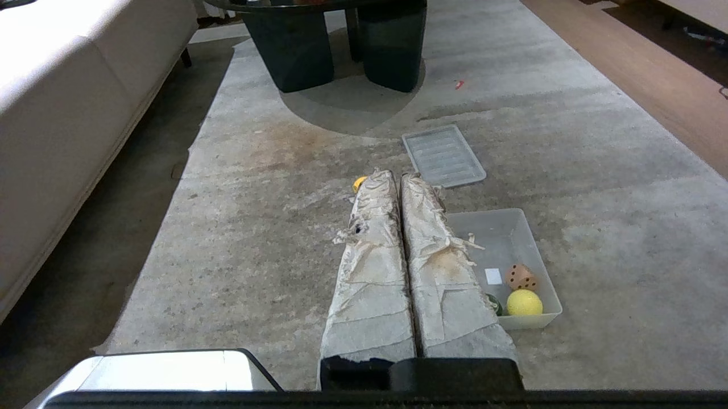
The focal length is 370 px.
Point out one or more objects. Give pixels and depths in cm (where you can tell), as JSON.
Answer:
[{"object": "tennis ball", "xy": [524, 302], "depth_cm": 71.1}, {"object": "flat ribbed clear lid", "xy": [443, 156]}, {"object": "brown die", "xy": [521, 277], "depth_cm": 74.9}, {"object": "clear box", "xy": [511, 238]}]

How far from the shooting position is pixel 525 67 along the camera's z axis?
1.452 meters

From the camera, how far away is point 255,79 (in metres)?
1.650

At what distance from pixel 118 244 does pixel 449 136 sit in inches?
41.15

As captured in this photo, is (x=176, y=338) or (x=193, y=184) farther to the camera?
(x=193, y=184)

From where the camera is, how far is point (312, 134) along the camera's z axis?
128.8 centimetres

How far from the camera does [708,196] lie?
91.1 cm

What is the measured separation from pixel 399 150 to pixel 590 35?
1149 mm

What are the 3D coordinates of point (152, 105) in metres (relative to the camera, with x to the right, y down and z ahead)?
(-0.920, -0.443, 1.579)

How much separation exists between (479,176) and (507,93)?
48.6 cm

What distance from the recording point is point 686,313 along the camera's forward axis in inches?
28.22

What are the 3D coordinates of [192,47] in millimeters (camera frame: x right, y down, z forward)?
(-954, -889, 2017)

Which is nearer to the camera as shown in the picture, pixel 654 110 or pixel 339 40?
pixel 654 110

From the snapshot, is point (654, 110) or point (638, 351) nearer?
point (638, 351)

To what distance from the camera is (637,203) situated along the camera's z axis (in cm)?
91.8

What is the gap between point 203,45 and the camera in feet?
6.612

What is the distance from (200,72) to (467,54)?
1263mm

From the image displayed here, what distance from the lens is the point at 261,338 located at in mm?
786
